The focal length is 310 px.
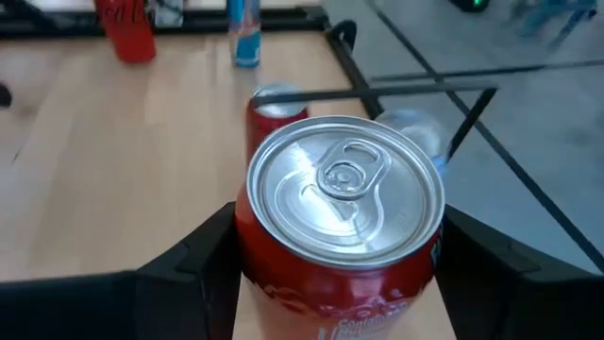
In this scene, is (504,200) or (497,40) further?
(497,40)

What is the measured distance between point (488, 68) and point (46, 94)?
2.62 meters

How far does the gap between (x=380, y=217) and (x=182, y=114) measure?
0.43m

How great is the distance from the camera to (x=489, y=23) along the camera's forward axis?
9.155 ft

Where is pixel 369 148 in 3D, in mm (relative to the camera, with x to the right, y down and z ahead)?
(21, -7, 95)

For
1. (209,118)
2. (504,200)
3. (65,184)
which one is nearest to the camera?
(65,184)

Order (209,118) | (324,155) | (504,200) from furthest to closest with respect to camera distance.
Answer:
(504,200) → (209,118) → (324,155)

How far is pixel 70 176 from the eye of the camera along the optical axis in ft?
1.20

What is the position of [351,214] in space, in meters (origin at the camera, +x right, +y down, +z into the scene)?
(0.013, 0.012, 0.081)

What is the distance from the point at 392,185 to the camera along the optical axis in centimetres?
8.8

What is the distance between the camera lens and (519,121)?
189.7cm

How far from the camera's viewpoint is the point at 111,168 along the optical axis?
379 mm

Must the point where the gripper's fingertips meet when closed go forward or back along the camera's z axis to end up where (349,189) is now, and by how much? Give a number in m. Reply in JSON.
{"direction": "back", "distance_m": 0.024}

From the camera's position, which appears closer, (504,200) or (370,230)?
(370,230)

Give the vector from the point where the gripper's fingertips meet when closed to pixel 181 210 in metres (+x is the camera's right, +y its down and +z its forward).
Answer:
(-0.150, 0.028, 0.245)

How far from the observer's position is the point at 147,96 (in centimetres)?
46.8

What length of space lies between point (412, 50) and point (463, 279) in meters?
2.57

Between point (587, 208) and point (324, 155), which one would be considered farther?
point (587, 208)

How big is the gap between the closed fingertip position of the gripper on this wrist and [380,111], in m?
0.40

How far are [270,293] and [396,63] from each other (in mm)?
2356

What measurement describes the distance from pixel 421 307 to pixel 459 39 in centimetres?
281.9

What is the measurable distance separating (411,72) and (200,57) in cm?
192.4

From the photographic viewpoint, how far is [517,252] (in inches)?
2.76

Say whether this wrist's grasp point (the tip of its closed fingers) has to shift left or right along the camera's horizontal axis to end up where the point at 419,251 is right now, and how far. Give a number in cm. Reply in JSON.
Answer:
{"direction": "right", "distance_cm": 2.0}

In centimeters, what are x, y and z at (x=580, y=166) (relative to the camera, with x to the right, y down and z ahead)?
(154.9, -1.9, 168.3)

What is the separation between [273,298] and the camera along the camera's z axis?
83 millimetres

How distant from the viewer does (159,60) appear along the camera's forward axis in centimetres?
52.9
